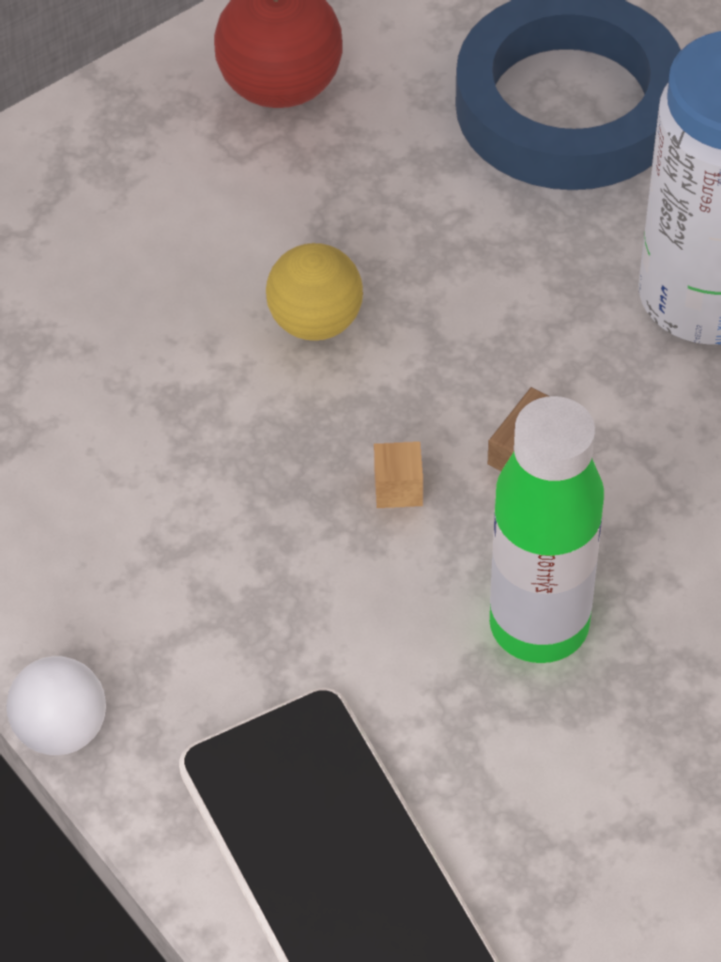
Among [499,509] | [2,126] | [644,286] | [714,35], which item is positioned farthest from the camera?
[2,126]

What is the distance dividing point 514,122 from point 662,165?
0.138 meters

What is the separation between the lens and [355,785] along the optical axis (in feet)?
3.282

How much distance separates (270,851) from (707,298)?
317mm

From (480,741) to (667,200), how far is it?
0.808ft

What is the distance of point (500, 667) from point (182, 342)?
0.223 meters

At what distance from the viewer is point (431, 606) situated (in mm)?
1059

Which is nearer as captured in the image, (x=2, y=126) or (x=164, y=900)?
(x=164, y=900)

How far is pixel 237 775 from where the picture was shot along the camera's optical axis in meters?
1.004

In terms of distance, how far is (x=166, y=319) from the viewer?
3.775 feet

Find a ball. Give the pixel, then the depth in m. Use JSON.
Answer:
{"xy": [314, 291], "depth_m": 1.108}

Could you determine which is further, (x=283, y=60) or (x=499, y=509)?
(x=283, y=60)

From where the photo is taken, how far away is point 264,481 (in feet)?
3.600

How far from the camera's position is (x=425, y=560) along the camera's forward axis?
107.2cm

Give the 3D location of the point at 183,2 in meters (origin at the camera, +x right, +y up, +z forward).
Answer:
(-0.124, 0.336, 1.762)

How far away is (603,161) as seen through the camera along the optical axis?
1178 mm

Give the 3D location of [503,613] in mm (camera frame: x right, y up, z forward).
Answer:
(59, -54, 1024)

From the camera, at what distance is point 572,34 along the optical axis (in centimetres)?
123.7
